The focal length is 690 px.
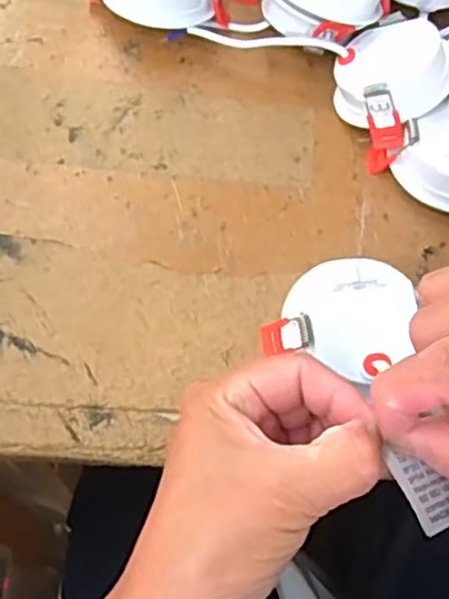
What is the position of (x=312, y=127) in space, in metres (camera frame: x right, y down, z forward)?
(0.053, -0.104, 0.409)

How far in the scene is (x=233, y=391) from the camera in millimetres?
249

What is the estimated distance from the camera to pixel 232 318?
1.170 feet

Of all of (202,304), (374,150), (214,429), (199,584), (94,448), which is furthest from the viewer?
(374,150)

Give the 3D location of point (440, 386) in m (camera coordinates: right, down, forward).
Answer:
(0.066, 0.026, 0.212)

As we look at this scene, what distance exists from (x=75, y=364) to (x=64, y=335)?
17 millimetres

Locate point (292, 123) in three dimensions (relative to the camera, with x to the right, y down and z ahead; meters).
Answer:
(0.041, -0.106, 0.410)

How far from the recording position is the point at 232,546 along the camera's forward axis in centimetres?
21.5

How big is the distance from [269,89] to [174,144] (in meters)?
0.07

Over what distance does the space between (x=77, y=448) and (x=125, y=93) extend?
211 mm

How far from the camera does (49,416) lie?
328 millimetres

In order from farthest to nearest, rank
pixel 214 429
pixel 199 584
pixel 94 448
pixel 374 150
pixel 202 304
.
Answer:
pixel 374 150 → pixel 202 304 → pixel 94 448 → pixel 214 429 → pixel 199 584

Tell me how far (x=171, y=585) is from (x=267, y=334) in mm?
156

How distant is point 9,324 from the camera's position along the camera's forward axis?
0.35 meters

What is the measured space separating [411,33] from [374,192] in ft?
0.30

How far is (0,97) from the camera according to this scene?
0.40 meters

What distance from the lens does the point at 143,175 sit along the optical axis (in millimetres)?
387

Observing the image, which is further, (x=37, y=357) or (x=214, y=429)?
(x=37, y=357)

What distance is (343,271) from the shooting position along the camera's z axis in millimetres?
336

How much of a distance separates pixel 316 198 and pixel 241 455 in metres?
0.20

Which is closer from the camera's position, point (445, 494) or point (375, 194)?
point (445, 494)

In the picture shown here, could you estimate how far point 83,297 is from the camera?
1.168ft

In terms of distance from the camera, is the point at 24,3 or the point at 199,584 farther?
the point at 24,3
